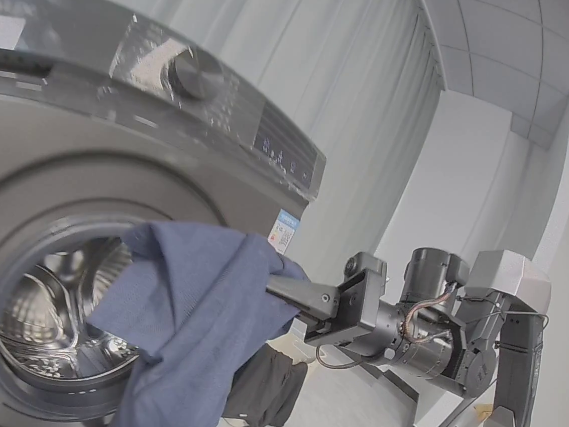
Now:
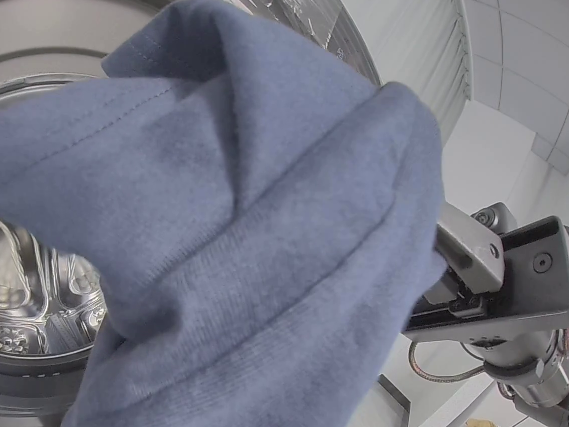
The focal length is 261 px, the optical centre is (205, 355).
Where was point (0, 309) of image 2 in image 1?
[38, 344]
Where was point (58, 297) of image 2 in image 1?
[84, 331]
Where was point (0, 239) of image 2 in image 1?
[37, 291]
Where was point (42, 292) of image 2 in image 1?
[72, 328]
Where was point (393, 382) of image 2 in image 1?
[400, 376]
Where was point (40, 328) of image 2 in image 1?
[72, 357]
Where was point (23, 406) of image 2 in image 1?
[72, 413]
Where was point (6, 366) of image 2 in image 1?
[57, 387]
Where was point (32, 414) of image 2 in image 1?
[78, 419]
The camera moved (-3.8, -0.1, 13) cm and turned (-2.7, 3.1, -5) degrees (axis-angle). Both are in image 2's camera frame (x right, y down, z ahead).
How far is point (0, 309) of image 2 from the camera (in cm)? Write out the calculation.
Same point in image 1: (38, 344)
Lens distortion: too large to triangulate
Depth by eye ~ 42.1 cm
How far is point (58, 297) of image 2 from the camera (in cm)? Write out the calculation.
Same point in image 1: (84, 331)
Lens distortion: too large to triangulate
Depth by eye ~ 49.1 cm
